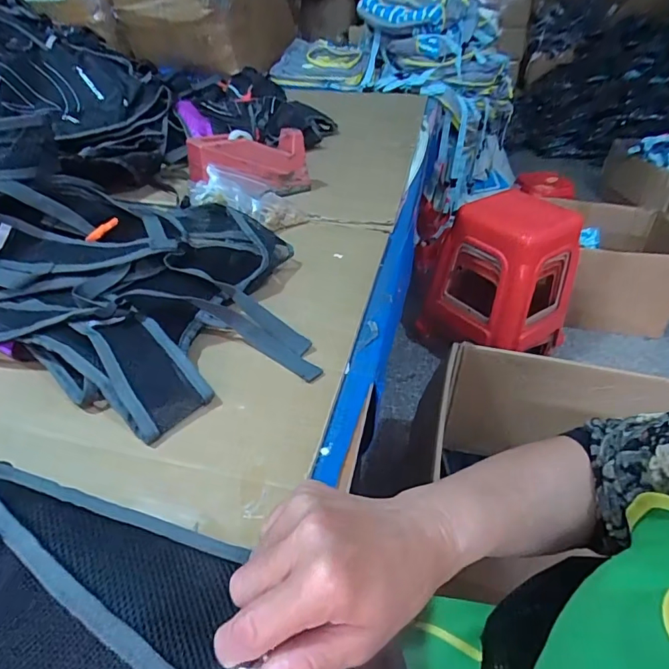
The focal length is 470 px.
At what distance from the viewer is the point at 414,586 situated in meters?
0.221

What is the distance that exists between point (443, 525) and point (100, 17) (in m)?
2.412

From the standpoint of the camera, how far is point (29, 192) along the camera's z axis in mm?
568

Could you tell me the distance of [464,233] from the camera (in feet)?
5.106

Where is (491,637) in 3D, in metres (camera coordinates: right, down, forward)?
(0.133, 0.256, 0.398)

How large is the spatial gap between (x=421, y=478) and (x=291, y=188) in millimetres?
884

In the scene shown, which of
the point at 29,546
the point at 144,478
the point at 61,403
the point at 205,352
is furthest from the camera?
the point at 205,352

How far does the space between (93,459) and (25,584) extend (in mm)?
149

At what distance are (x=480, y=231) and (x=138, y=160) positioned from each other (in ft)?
3.482

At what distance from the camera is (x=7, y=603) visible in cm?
24.6

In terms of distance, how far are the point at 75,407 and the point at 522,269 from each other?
1.331m

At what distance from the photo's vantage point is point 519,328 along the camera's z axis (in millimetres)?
1558

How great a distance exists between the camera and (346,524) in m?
0.223

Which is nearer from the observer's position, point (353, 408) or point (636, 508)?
point (636, 508)

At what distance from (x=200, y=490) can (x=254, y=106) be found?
3.832ft

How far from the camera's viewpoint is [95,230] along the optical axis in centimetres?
58.0

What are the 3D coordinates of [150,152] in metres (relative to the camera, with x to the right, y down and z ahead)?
(-0.341, -0.336, 0.872)

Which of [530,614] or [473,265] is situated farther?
[473,265]

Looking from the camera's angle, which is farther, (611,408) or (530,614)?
(611,408)

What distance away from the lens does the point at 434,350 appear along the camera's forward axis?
72.74 inches

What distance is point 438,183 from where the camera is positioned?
185.8 cm

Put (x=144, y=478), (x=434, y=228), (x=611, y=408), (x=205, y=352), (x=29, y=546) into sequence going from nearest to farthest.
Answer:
(x=29, y=546)
(x=144, y=478)
(x=205, y=352)
(x=611, y=408)
(x=434, y=228)

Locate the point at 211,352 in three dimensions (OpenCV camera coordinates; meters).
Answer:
(-0.130, 0.019, 0.499)
